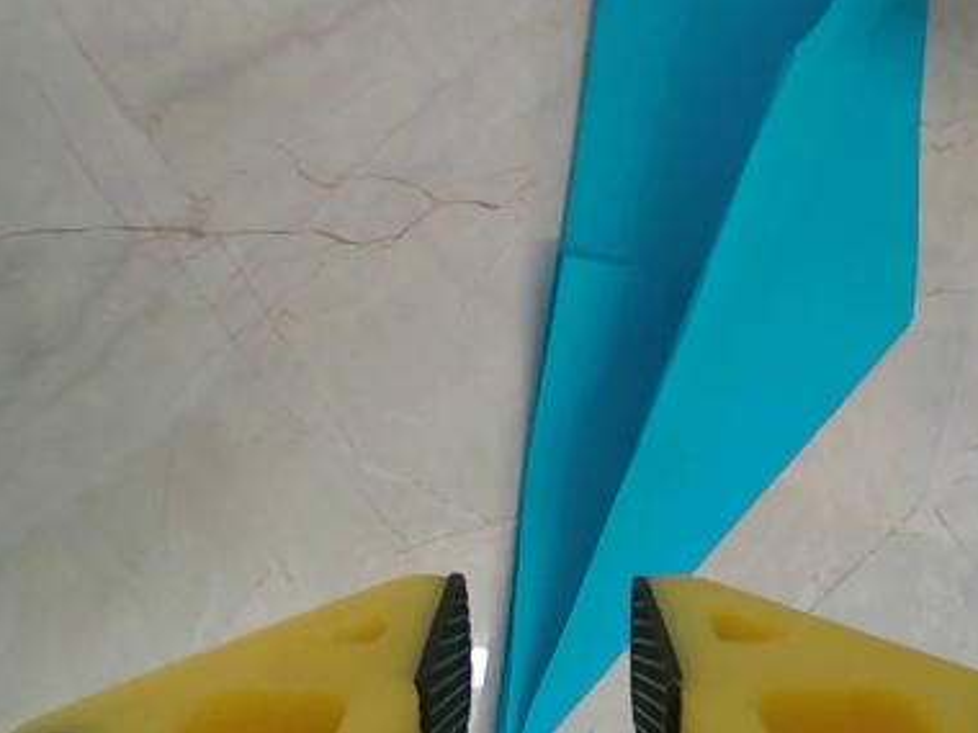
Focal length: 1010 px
**How much do the fingers need to go left or right to get in line with the teal paper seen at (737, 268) (m)?**
0.039 meters right

**Tell me the distance from the viewpoint to the teal paper. Measure in m.**
0.205 meters

